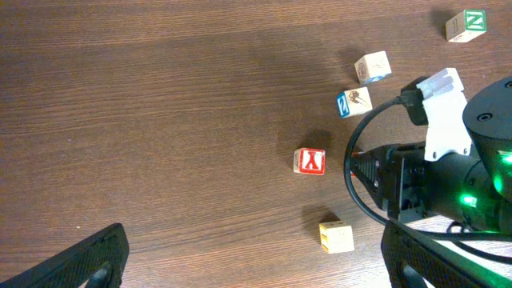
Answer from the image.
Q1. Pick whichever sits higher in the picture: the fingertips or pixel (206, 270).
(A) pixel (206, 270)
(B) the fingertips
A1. B

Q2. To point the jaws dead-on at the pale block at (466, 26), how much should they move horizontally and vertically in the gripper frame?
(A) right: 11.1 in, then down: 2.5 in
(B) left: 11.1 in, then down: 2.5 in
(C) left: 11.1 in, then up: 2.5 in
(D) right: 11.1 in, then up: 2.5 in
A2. D

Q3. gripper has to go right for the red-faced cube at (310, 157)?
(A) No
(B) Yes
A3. B

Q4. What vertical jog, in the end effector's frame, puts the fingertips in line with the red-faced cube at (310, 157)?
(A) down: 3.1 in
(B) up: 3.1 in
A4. A

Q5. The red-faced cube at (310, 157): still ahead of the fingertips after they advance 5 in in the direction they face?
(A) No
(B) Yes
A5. B

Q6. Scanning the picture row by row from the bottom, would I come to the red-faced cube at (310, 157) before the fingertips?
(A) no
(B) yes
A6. A

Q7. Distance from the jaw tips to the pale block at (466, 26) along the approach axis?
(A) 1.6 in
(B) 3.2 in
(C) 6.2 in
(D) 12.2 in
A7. D

